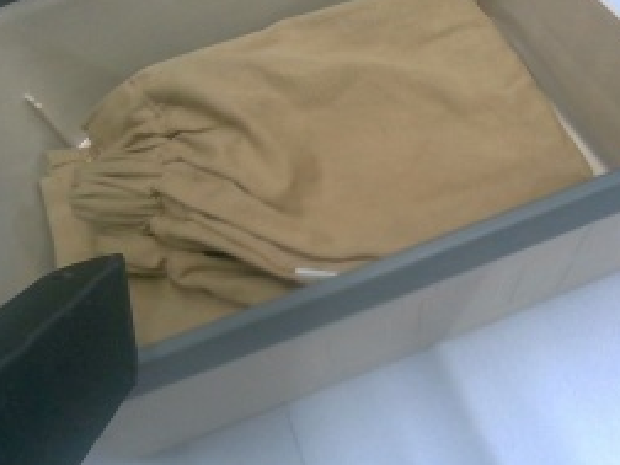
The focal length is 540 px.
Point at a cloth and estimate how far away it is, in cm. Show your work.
Position in the image: (318, 141)
Edge pixels: (56, 240), (522, 65)
Span in pixels = √((522 - 56)² + (240 - 65)²) = 498 px
True span ≈ 22.3 cm
Depth = focal length × true span / span in pixels = 540 × 22.3 / 498 = 24.2 cm
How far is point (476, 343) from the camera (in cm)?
20.4
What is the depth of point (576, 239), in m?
0.161
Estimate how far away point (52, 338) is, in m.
0.067
